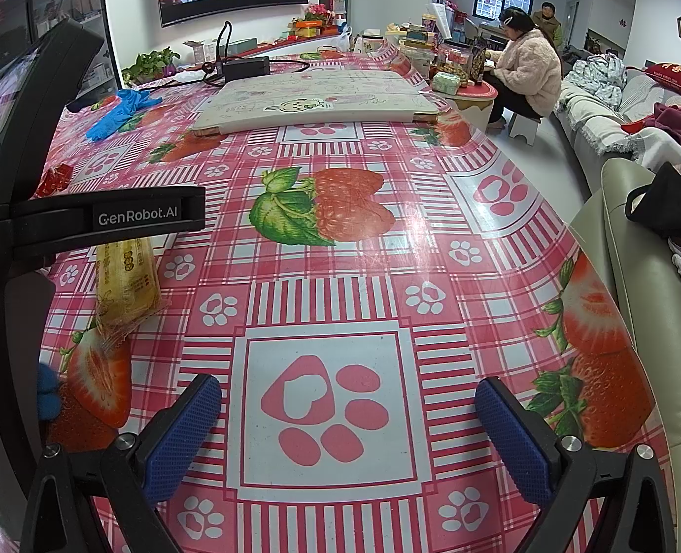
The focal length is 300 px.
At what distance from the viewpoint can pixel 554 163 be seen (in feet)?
4.43

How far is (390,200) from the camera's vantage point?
179 millimetres

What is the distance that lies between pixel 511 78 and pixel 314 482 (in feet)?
6.09

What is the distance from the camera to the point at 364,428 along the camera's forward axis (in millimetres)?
100

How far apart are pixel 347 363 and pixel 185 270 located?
3.85 inches

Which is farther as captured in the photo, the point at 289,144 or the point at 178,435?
the point at 289,144

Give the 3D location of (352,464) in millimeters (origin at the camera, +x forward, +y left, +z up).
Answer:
(91, -4, -65)

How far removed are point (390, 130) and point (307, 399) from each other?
0.759 ft

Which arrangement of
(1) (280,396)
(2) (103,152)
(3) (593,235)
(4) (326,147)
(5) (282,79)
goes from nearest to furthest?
(1) (280,396) < (4) (326,147) < (2) (103,152) < (5) (282,79) < (3) (593,235)

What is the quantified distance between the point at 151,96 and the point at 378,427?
0.60 m

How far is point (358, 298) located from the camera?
0.444 feet

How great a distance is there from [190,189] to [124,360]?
8.6 centimetres

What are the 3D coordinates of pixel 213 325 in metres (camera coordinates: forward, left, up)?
(0.127, 0.057, -0.021)

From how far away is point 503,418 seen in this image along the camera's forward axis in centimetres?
7.8

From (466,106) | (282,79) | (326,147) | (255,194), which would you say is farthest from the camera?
(466,106)

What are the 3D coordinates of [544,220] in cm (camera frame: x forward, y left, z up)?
(13.9, -11.2, 3.2)

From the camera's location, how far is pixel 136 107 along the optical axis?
34.5 cm

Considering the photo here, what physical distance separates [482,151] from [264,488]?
25.1 centimetres

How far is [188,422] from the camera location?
79 millimetres

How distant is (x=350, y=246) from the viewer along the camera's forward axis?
15.5 cm

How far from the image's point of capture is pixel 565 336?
0.11 meters

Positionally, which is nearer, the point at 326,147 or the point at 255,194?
the point at 255,194

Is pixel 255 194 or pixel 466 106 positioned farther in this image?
pixel 466 106
